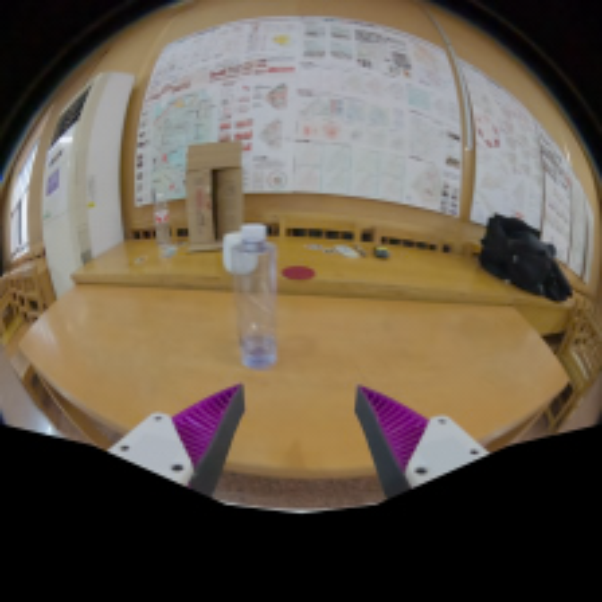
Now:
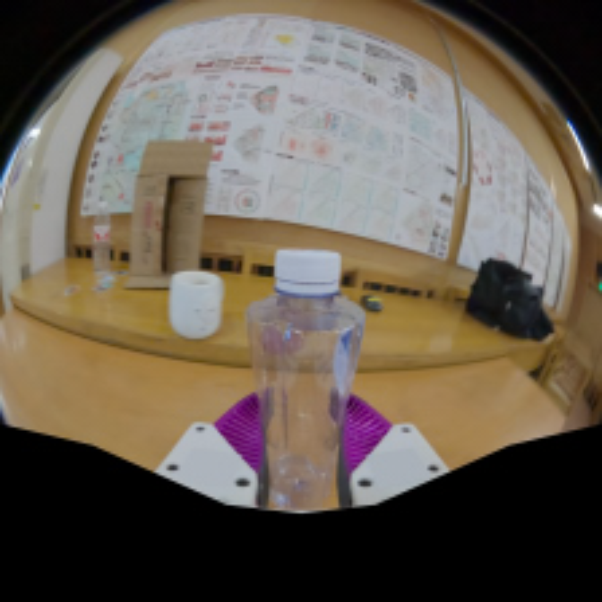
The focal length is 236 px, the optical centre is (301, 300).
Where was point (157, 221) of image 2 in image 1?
[207, 203]
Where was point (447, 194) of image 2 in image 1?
[453, 158]
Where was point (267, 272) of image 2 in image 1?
[300, 233]
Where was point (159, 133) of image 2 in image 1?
[195, 134]
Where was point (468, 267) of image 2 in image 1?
[482, 224]
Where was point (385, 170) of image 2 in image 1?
[390, 142]
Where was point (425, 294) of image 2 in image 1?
[441, 248]
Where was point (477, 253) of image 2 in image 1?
[491, 212]
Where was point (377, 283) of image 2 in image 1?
[394, 238]
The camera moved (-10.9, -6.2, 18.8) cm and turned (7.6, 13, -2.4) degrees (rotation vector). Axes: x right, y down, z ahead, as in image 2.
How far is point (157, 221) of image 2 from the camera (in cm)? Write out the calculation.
Match in image 1: (207, 203)
Lens distortion: too large to triangulate
Depth ≈ 52.4 cm
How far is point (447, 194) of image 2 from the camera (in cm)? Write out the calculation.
Match in image 1: (453, 158)
Lens distortion: too large to triangulate
Depth ≈ 83.9 cm
